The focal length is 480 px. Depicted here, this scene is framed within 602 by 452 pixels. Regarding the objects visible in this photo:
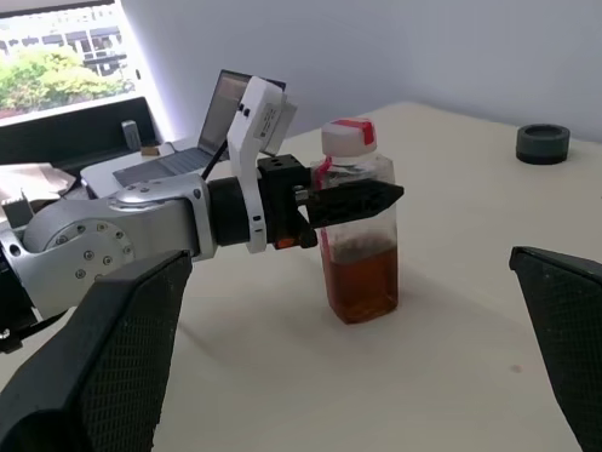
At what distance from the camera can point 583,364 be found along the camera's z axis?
7.8 centimetres

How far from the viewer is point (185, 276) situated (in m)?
0.098

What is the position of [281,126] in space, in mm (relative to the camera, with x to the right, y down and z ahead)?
(-13, -66, 317)

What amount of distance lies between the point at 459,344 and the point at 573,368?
0.909 ft

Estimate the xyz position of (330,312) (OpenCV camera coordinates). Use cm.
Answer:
(2.4, 7.0, 39.1)

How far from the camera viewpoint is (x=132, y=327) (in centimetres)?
7.1

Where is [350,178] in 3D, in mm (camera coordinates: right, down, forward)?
(34, -32, 327)

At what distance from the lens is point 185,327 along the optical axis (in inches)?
15.27

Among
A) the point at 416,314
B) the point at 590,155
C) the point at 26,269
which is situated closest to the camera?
the point at 26,269

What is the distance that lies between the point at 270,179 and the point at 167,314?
9.62 inches

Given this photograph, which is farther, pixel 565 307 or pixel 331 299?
pixel 331 299

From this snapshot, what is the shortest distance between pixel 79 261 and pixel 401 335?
227 mm

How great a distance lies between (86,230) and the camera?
0.903 feet

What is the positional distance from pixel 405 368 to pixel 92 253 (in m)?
0.217

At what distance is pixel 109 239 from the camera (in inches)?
11.12

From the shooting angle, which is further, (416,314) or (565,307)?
(416,314)

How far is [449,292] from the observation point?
1.287 feet

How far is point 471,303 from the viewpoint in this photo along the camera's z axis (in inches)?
14.85

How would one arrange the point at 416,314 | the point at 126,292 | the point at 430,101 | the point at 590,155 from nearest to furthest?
the point at 126,292 → the point at 416,314 → the point at 590,155 → the point at 430,101

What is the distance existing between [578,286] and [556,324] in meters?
0.011

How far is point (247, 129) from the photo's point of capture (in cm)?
30.3

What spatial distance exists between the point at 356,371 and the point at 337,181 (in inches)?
5.22

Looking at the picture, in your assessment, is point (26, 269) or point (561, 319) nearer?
point (561, 319)
